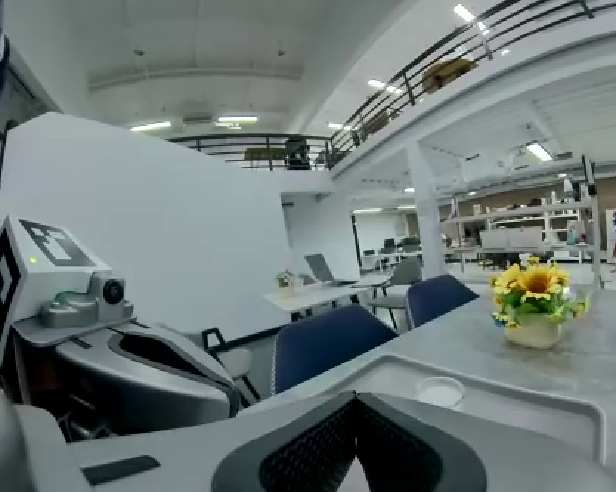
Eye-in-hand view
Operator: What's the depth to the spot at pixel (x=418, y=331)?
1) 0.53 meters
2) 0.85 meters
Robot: 1
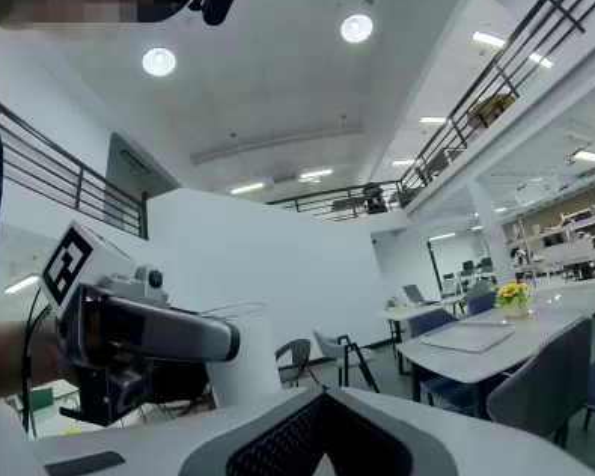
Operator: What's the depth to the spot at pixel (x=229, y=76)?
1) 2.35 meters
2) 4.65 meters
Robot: 2
